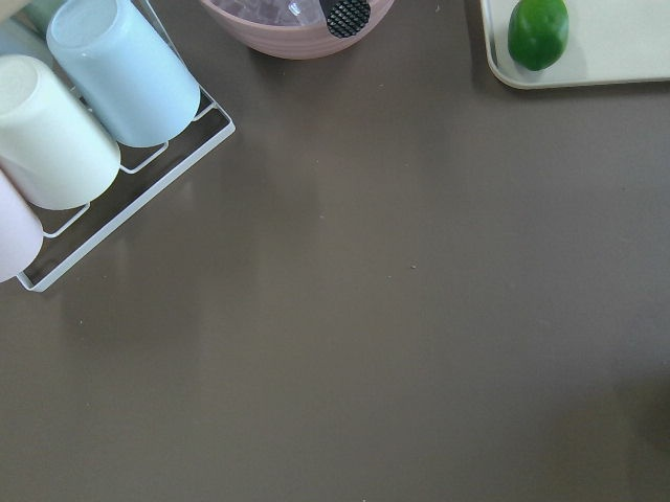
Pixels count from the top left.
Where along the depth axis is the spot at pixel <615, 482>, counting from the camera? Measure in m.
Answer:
0.374 metres
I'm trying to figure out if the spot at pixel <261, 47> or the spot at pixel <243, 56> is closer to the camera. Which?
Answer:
the spot at pixel <261, 47>
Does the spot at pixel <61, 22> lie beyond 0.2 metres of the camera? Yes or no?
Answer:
yes
